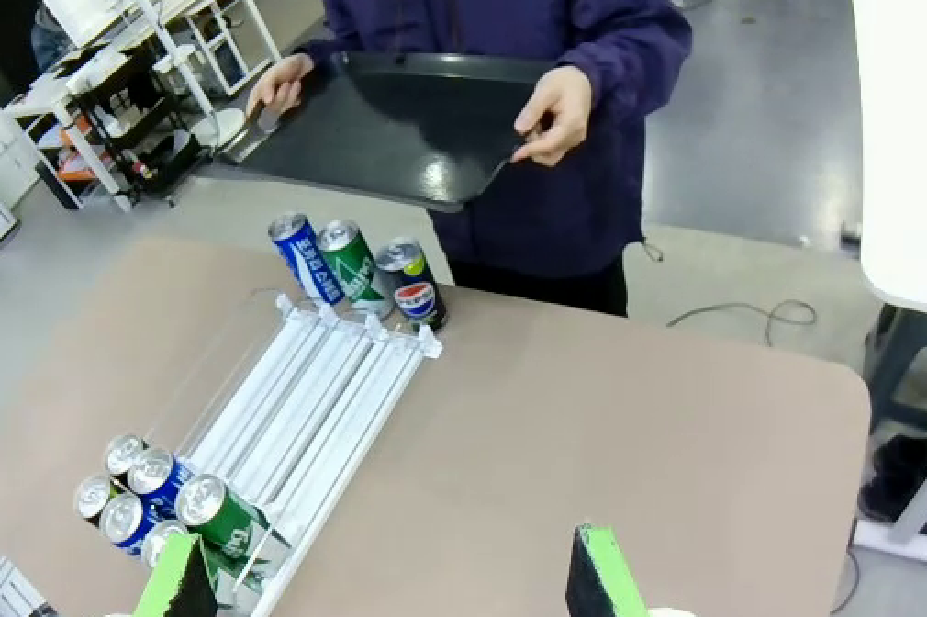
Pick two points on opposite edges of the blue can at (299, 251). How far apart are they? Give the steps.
Actual size ≈ 12.9 cm
Edges: (282, 215), (326, 304)
Size in the image = sqrt((326 - 282)^2 + (304 - 215)^2) = 99 px
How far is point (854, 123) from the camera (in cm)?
201.2
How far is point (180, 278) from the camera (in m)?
1.040
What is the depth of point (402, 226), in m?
2.350
